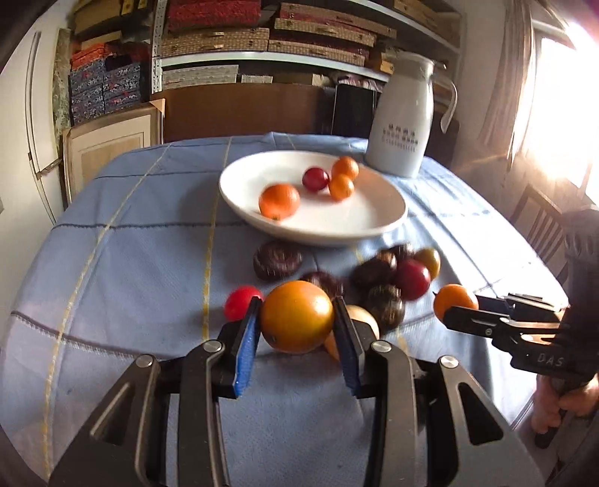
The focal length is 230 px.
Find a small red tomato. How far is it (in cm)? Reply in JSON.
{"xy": [240, 302], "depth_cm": 15.8}
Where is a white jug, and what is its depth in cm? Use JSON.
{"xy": [401, 120], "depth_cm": 39.8}
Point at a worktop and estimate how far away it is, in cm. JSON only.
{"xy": [131, 232], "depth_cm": 23.3}
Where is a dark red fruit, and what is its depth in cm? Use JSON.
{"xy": [412, 279], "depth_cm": 18.3}
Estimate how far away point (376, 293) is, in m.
0.18
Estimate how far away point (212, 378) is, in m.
0.07
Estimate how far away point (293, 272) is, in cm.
20.6
